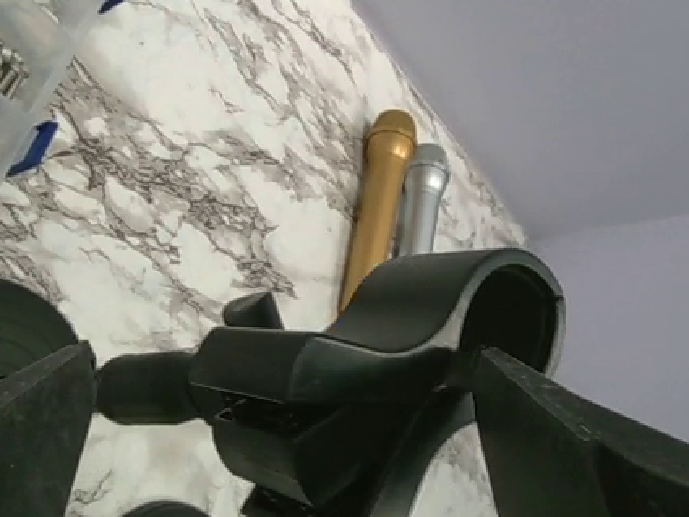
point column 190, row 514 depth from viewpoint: 35.9 centimetres
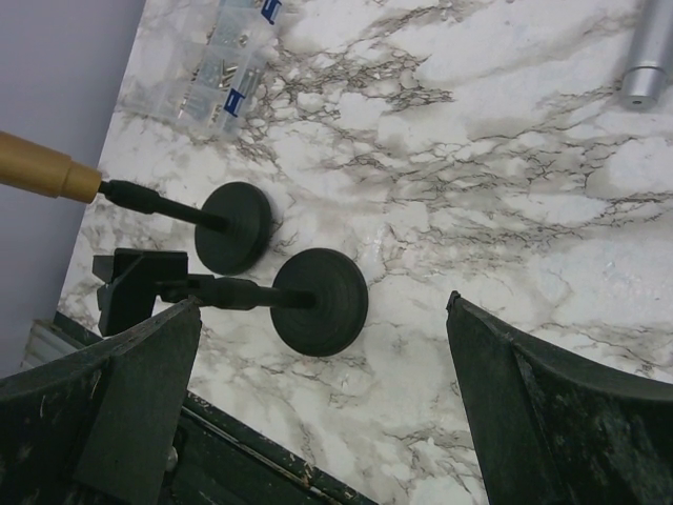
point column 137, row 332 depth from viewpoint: 11.1 centimetres
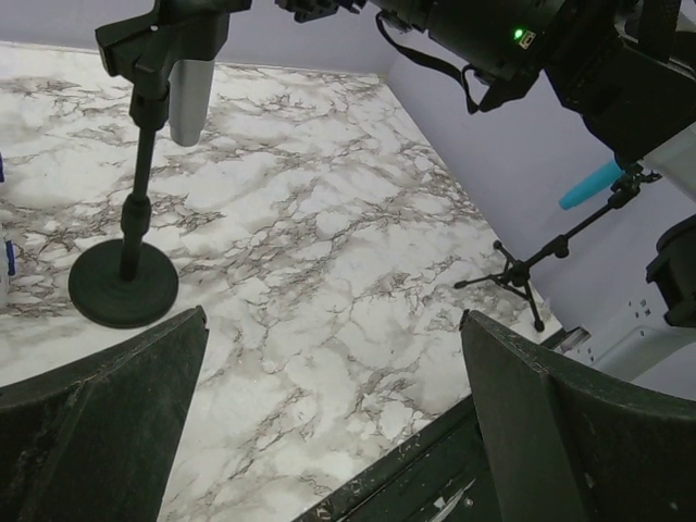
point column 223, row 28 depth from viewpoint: 28.4 centimetres
